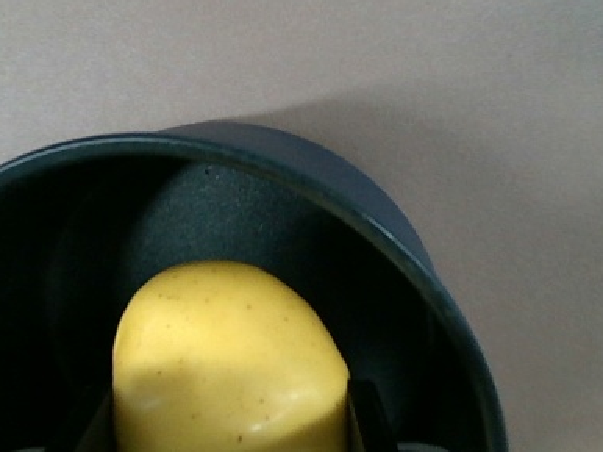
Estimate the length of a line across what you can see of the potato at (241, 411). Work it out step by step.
Real size ~ 5.6 cm
Opposite edges: (114, 411), (346, 411)
Size in the image = 346 - 114 = 232 px
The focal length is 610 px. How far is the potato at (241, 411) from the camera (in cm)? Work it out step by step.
Distance = focal length * real size / size in the image = 610 * 5.6 / 232 = 14.7 cm
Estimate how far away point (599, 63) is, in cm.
19.4
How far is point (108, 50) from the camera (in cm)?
22.0
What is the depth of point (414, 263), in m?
0.129
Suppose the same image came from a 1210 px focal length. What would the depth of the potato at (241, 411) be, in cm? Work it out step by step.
Distance = focal length * real size / size in the image = 1210 * 5.6 / 232 = 29.2 cm
